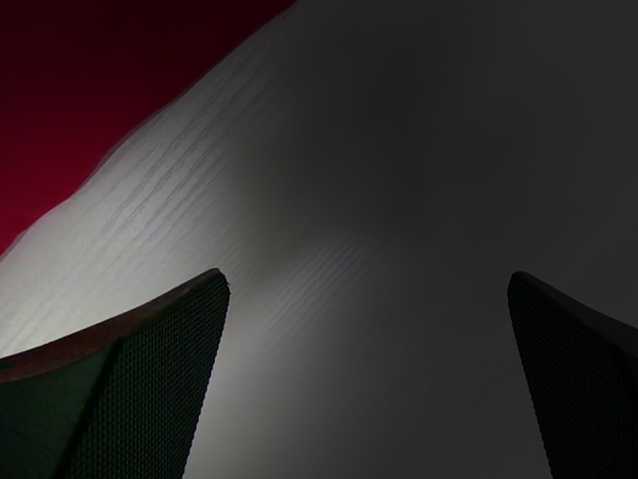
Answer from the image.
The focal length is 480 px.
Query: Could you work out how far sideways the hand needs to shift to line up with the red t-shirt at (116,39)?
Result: Left: 0.093 meters.
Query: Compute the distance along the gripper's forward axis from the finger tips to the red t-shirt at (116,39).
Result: 0.082 meters.
